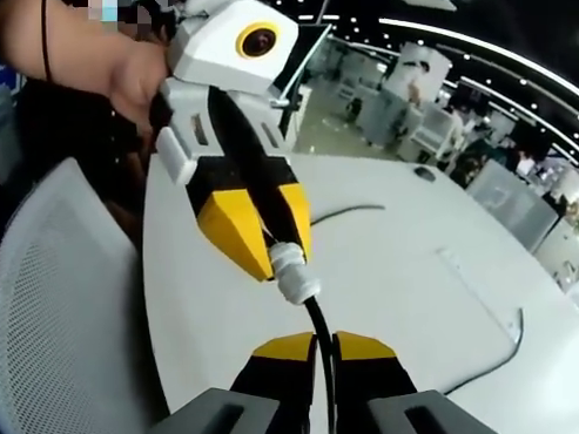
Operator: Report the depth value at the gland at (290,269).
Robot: approx. 12.1 centimetres
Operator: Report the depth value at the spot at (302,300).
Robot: approx. 11.5 centimetres
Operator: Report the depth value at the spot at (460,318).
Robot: approx. 35.2 centimetres
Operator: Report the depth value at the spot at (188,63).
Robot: approx. 11.5 centimetres
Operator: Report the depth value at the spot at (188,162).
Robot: approx. 11.2 centimetres
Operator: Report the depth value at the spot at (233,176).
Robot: approx. 12.3 centimetres
